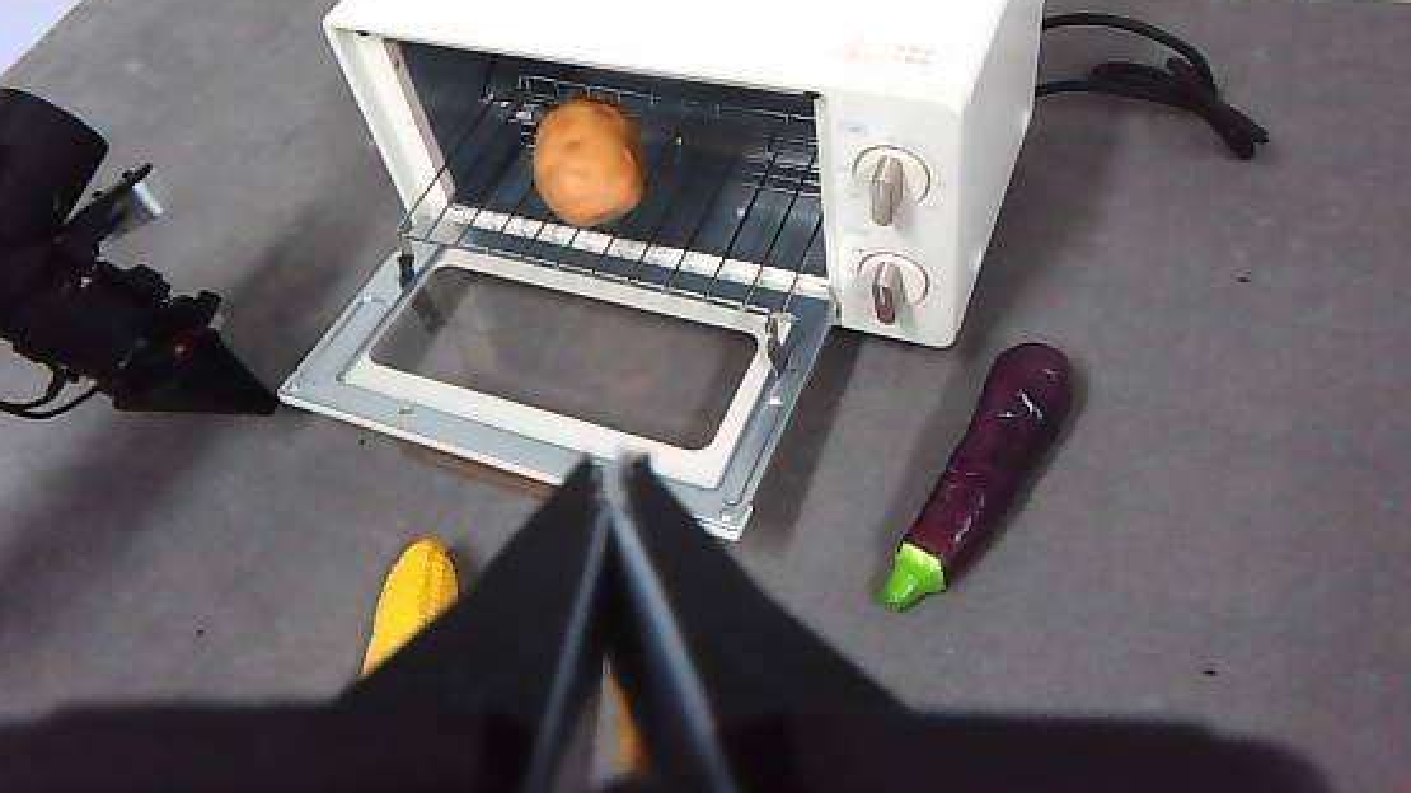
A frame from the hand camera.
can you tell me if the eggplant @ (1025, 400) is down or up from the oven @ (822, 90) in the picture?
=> down
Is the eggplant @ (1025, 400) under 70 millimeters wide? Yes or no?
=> yes
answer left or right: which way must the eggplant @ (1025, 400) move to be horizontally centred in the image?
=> left
